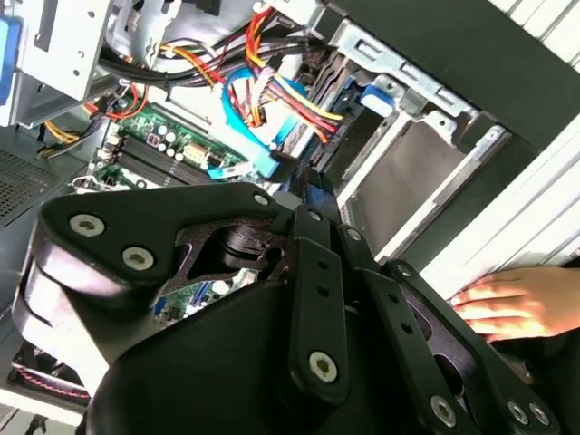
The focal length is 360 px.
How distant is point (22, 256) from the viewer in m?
0.325

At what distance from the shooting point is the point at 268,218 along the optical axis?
0.113 meters

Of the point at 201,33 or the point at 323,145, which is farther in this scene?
the point at 201,33

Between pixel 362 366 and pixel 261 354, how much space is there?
0.079 ft

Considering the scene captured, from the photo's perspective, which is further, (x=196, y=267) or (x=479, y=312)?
(x=479, y=312)

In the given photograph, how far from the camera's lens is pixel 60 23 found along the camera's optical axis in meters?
0.172

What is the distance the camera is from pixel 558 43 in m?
0.319

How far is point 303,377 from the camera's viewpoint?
6.1 centimetres

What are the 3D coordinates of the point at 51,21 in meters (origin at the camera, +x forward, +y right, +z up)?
(0.172, -0.115, 0.094)

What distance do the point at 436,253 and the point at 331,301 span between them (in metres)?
0.159

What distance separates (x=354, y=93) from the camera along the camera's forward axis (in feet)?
0.643

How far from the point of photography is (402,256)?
0.222 metres

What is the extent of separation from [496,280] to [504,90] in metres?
0.327

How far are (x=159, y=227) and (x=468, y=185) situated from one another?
6.87 inches

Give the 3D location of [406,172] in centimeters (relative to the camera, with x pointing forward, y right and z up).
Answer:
(30.1, 9.9, 3.6)

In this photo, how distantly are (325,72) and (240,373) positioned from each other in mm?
253

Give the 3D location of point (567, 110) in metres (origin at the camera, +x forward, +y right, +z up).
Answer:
(0.174, 0.137, 0.052)

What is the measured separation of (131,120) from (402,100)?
0.870 feet

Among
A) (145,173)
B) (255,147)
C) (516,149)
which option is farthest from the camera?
(145,173)

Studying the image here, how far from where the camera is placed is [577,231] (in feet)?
1.343

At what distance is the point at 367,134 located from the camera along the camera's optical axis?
20.5 centimetres

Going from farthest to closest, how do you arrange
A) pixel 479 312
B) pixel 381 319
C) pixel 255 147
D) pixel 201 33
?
pixel 479 312 → pixel 201 33 → pixel 255 147 → pixel 381 319
